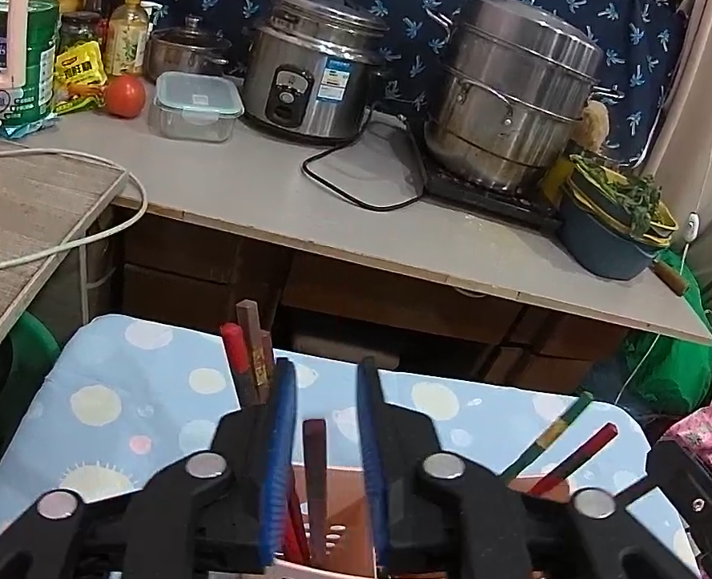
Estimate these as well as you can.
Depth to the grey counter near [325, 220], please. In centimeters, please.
67.9 cm
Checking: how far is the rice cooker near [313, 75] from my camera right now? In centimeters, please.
77.9 cm
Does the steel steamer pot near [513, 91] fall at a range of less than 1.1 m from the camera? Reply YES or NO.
YES
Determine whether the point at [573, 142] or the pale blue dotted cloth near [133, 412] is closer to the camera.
the pale blue dotted cloth near [133, 412]
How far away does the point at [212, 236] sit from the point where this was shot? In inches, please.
29.4 in
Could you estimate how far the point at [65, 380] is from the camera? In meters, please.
0.390 m
